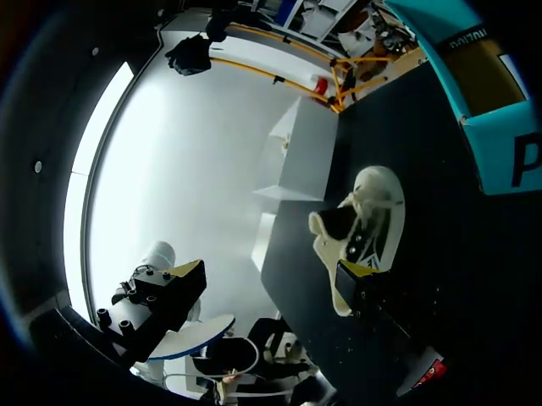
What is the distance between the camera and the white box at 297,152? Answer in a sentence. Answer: In camera coordinates, the white box at 297,152 has a depth of 0.461 meters.
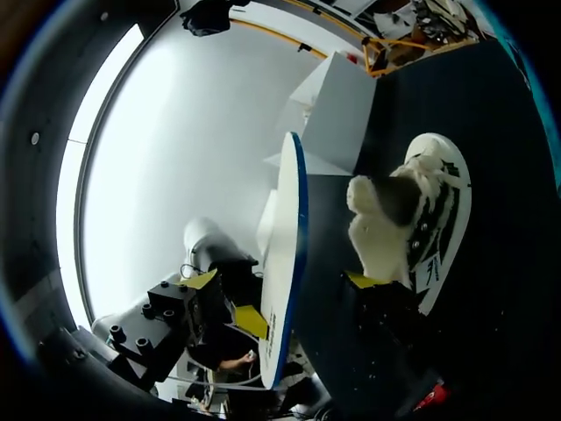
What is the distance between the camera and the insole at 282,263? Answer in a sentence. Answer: In camera coordinates, the insole at 282,263 has a depth of 0.120 meters.
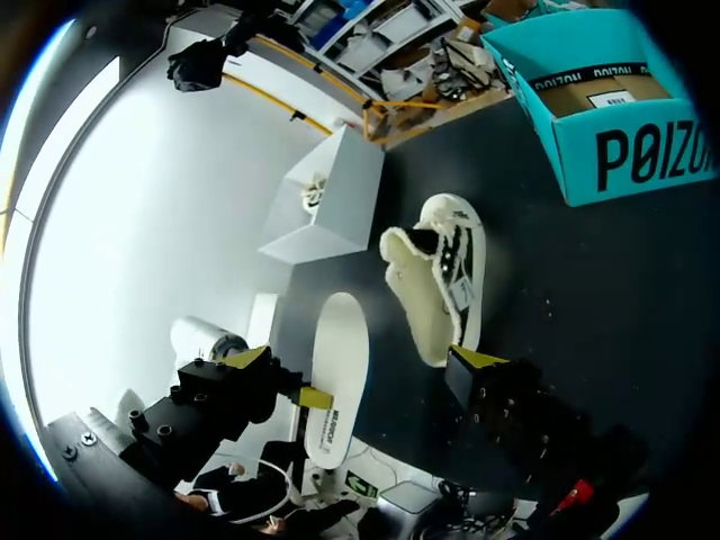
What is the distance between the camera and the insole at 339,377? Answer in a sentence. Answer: In camera coordinates, the insole at 339,377 has a depth of 0.267 meters.
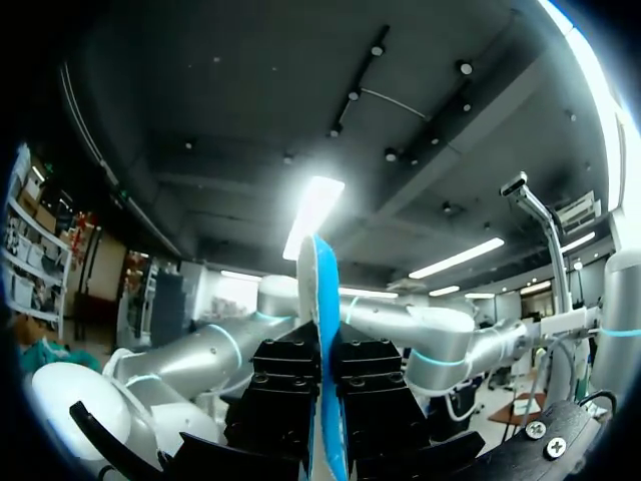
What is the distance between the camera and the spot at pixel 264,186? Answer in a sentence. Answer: In camera coordinates, the spot at pixel 264,186 has a depth of 2.694 meters.
